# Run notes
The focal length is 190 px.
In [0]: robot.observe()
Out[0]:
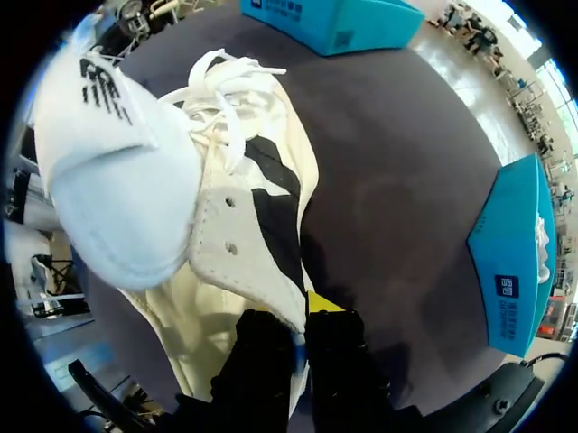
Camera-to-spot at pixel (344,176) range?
22.1cm

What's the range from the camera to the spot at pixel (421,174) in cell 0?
23.4cm

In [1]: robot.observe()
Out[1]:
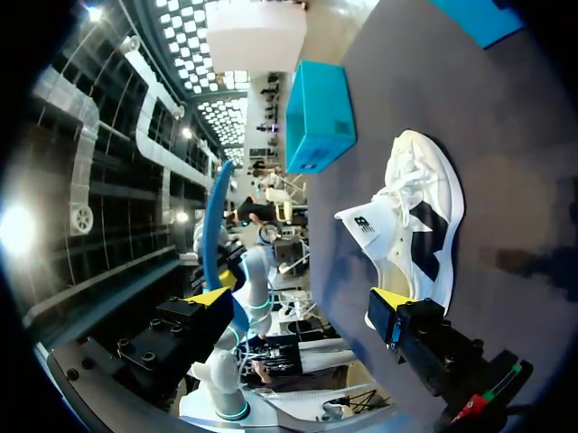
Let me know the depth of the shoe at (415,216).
19.7cm

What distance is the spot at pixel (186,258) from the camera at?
624.4cm

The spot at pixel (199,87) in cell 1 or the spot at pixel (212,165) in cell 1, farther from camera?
the spot at pixel (212,165) in cell 1

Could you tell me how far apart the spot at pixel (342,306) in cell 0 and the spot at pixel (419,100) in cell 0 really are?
38.1cm

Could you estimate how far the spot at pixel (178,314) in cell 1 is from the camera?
6.4cm

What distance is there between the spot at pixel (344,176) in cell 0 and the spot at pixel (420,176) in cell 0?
12.3cm

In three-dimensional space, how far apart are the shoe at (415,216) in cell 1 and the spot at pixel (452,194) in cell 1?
6.3cm

